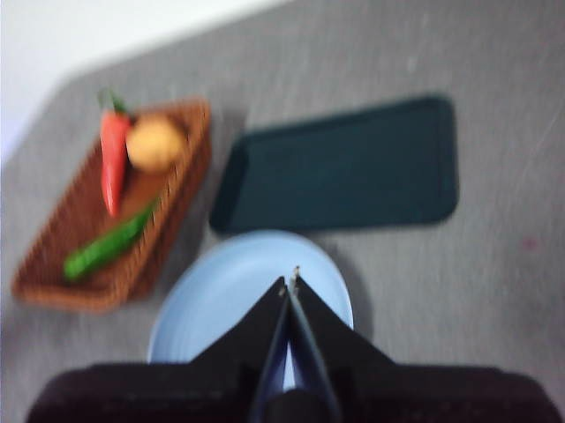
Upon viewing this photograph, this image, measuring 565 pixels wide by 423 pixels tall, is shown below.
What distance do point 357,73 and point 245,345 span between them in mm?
469

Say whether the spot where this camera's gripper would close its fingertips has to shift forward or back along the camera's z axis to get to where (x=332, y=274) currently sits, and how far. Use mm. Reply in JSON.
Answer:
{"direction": "forward", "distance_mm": 213}

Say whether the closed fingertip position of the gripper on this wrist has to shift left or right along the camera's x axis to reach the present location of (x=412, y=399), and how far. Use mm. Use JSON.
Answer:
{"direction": "right", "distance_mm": 16}

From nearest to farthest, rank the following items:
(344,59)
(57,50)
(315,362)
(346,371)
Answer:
(346,371) < (315,362) < (344,59) < (57,50)

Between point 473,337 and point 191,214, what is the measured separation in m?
0.338

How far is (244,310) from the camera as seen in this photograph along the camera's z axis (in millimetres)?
392

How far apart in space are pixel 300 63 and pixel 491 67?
25.1 cm

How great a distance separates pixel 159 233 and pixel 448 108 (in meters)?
0.328

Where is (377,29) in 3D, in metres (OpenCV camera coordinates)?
(0.117, -0.241, 0.533)

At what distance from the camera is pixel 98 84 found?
0.839 m

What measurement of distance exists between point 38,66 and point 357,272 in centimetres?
95.9

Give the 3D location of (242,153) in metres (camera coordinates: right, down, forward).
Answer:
(-0.060, -0.073, 0.510)

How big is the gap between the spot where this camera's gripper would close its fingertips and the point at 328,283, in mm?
226

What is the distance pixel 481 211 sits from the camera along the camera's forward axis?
13.45 inches

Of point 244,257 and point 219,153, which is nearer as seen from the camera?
point 244,257

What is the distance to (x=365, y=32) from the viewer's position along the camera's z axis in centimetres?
54.0

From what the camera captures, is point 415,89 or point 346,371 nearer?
point 346,371

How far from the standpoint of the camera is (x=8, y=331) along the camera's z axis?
524 mm

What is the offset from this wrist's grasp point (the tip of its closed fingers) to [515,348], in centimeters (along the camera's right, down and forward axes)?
(15.8, 7.1, 14.5)

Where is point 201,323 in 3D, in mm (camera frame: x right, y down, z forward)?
(-89, 116, 405)

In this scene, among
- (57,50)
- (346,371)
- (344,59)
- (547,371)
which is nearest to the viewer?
(346,371)

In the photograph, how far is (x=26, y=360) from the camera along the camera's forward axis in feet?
1.573

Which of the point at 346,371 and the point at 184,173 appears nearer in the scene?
the point at 346,371

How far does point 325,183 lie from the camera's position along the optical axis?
0.424 meters

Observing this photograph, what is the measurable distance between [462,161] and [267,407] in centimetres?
35.0

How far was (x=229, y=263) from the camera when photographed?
0.412 m

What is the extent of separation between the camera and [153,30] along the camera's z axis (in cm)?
79.7
